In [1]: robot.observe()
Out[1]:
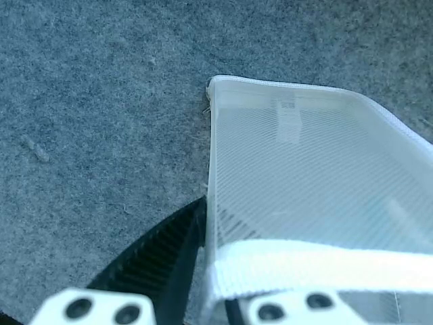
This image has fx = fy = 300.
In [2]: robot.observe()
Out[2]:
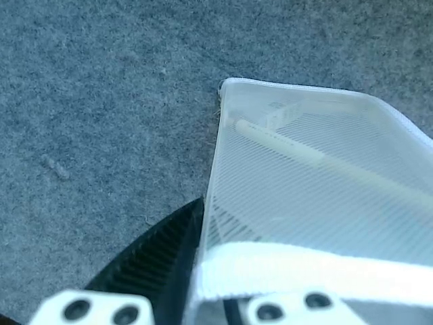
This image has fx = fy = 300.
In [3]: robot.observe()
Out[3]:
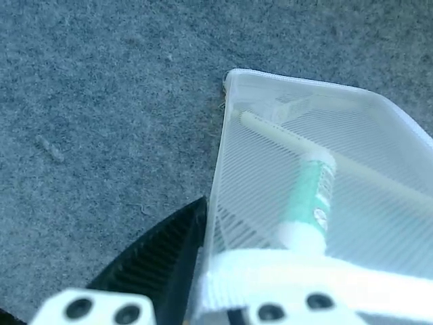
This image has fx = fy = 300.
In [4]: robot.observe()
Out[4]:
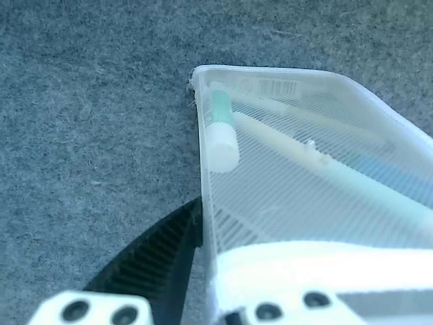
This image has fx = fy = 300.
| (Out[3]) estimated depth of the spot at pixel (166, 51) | 240 mm |
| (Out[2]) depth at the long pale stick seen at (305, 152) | 240 mm |
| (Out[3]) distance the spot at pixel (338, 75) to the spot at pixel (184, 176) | 154 mm |
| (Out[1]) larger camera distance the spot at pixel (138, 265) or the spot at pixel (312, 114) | the spot at pixel (312, 114) |
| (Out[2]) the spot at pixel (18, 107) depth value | 264 mm |
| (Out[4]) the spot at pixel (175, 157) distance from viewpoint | 284 mm |
